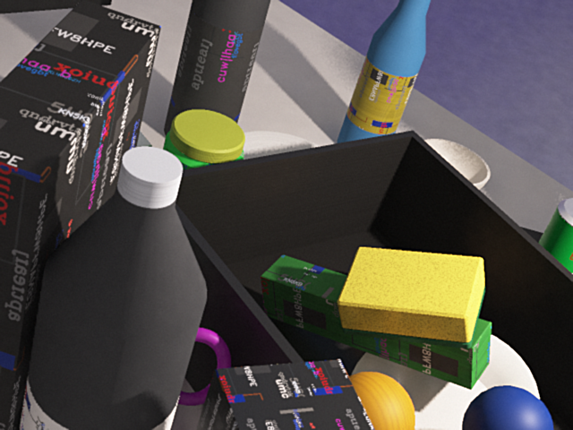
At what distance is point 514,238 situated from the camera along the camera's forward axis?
900 mm

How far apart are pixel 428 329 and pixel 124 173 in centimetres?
34.5

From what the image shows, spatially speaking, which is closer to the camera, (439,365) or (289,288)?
(439,365)

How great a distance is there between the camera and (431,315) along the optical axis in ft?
2.47

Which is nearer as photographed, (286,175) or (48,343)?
(48,343)

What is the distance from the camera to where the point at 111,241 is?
506mm

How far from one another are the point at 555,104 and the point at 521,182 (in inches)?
81.18

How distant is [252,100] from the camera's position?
1197 mm

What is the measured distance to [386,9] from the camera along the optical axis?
11.190 feet

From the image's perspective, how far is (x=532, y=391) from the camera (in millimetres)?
801

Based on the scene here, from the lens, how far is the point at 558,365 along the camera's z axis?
885 millimetres

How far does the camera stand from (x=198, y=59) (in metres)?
1.02

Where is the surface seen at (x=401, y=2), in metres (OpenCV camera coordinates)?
(0.120, -0.223, 1.061)

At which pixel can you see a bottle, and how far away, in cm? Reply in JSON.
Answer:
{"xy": [118, 310], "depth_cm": 50.9}

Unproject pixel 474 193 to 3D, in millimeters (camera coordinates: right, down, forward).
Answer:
(172, -20, 929)

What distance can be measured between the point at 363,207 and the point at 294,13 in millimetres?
490

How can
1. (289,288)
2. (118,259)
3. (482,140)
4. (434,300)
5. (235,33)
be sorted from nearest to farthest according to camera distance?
(118,259)
(434,300)
(289,288)
(235,33)
(482,140)

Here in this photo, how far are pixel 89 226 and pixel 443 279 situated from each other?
34.2 centimetres
